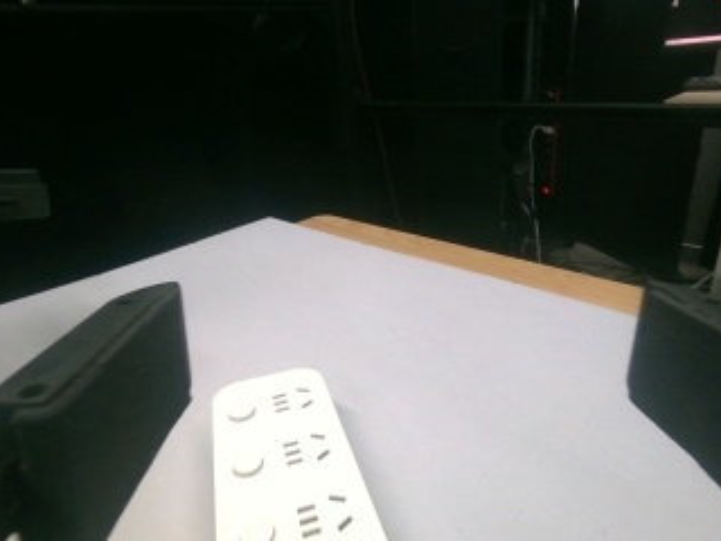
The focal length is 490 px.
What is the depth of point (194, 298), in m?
0.496
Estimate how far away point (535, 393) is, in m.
0.324
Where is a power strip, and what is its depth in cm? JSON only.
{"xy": [291, 494], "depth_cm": 22.3}
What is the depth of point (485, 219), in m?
1.783
